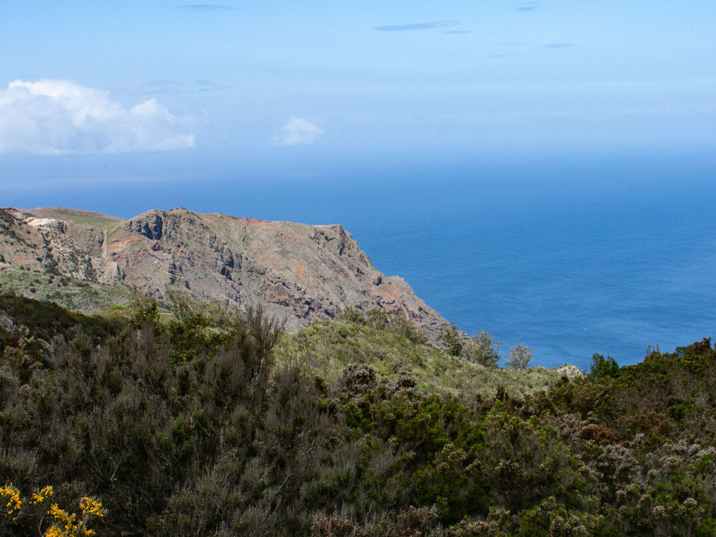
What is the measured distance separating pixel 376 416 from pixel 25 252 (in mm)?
58254

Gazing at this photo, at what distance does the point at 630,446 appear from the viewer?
382 inches

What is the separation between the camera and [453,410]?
856 centimetres

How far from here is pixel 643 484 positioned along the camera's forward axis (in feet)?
24.7

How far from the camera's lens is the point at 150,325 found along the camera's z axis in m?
9.33

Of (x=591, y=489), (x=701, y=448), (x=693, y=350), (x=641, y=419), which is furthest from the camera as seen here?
(x=693, y=350)

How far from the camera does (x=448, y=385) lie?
744 inches

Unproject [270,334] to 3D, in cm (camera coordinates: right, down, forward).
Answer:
(-139, 104, 897)

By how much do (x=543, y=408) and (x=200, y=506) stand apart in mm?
9688

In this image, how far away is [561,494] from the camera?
269 inches

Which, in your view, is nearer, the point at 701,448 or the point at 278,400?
the point at 278,400

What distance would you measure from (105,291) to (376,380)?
27.8 m

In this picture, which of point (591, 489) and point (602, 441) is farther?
point (602, 441)

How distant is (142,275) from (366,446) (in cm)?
7713

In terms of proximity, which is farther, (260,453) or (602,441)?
(602,441)

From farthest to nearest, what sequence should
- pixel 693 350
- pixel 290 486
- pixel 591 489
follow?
pixel 693 350
pixel 591 489
pixel 290 486

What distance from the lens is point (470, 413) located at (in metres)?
9.29

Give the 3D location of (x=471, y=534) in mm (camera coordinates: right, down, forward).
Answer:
(1110, 2616, 5686)

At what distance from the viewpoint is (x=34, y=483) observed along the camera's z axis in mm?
5254

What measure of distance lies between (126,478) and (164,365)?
2.22 m

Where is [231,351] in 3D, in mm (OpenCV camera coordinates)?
(-1787, 1170, 7960)

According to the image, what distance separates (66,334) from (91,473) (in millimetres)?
13754

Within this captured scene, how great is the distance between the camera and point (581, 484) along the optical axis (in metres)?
7.00
